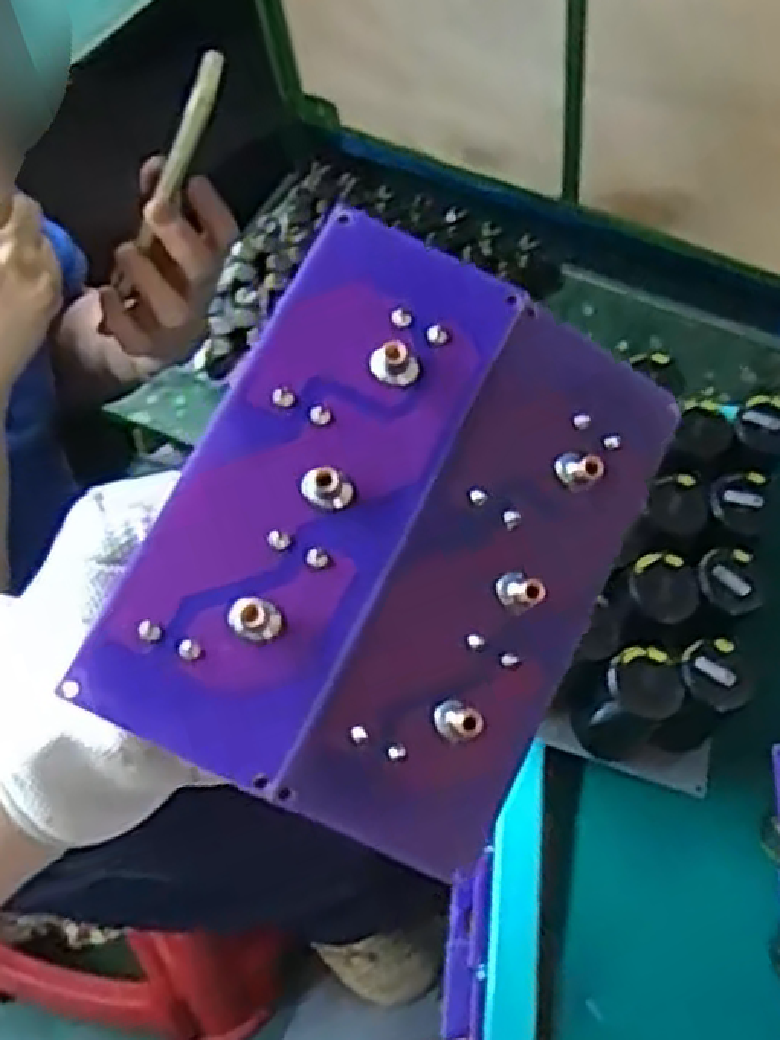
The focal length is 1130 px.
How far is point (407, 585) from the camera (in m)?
0.268
